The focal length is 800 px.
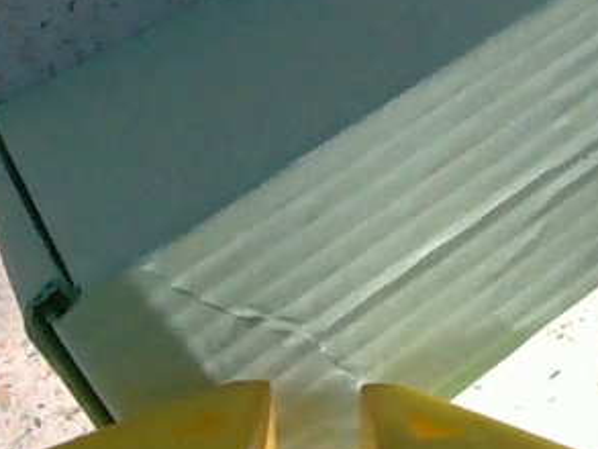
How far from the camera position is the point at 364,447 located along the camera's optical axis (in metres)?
0.089

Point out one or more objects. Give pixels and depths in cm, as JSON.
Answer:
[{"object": "box", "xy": [468, 115], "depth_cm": 9.9}]

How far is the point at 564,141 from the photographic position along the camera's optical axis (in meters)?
0.105

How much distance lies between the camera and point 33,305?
0.297 ft

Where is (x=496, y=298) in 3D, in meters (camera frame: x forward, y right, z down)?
(0.106, 0.026, 0.010)

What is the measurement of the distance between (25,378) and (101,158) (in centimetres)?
9.5

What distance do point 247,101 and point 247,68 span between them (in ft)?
0.048

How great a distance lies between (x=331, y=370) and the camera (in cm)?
9.9

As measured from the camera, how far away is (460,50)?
99 millimetres

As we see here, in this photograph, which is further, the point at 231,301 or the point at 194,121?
the point at 194,121

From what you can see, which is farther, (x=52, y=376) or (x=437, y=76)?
(x=52, y=376)

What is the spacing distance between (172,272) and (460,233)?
0.037 meters

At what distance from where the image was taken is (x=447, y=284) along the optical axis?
10.3 centimetres

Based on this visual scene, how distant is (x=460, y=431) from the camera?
79 mm

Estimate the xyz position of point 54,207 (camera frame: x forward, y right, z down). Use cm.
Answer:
(10.9, -3.3, -0.3)

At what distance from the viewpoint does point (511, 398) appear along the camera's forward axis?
0.898 feet

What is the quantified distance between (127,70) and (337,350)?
82 mm

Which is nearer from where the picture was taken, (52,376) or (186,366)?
(186,366)
